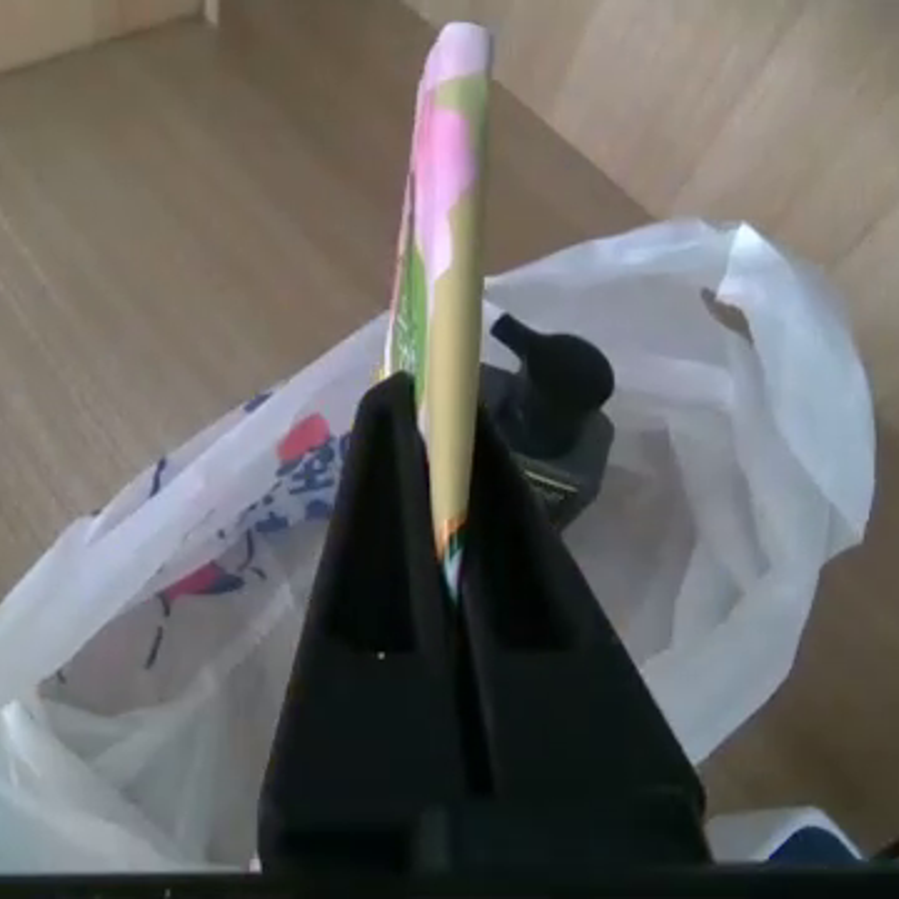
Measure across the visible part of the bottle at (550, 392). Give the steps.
Physical size ≈ 6.9 cm
Endpoints: (506, 316), (601, 478)
Size in the image = √((601 - 506)² + (478 - 316)²) = 188 px
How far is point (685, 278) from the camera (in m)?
0.296
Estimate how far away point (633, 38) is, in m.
0.441
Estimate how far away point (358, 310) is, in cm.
40.6
